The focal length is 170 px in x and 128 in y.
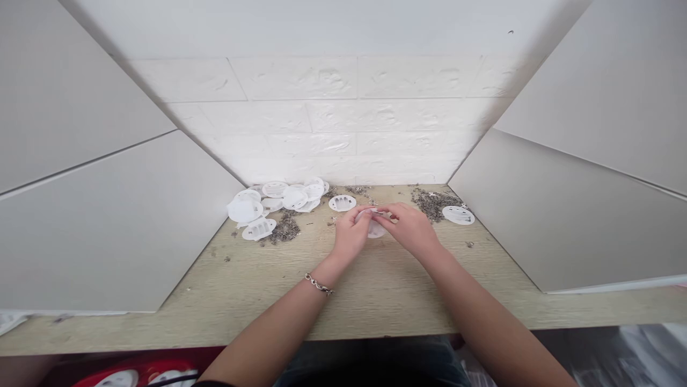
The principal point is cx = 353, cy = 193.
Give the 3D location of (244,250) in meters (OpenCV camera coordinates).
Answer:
(-0.218, 0.153, 0.339)

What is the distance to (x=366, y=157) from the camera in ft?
1.391

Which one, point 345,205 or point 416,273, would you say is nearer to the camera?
point 416,273

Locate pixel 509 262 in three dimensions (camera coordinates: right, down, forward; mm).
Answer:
(293, 173, 316)

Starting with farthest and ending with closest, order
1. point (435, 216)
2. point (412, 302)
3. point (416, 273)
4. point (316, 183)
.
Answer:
point (316, 183), point (435, 216), point (416, 273), point (412, 302)

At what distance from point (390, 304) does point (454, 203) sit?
336 mm

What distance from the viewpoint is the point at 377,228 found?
31.2cm

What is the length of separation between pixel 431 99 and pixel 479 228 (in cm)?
36.8

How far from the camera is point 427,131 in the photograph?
369 millimetres

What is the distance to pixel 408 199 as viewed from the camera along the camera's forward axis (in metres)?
0.455

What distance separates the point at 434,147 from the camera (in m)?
0.408

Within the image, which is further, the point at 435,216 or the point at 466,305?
the point at 435,216

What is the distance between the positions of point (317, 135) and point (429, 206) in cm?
35.2

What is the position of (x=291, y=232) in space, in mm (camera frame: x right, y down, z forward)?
(-133, 114, 368)

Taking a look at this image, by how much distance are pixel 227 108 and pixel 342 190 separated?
13.21 inches

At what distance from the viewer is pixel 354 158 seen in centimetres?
42.4

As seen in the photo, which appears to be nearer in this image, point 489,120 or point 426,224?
point 426,224

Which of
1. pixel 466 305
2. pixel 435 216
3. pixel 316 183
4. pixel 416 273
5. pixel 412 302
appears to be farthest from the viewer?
pixel 316 183

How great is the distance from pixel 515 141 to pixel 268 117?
1.598ft

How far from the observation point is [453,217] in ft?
1.277

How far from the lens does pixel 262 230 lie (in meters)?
0.368

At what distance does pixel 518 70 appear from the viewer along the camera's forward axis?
0.922 ft

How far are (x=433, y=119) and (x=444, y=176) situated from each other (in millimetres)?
228
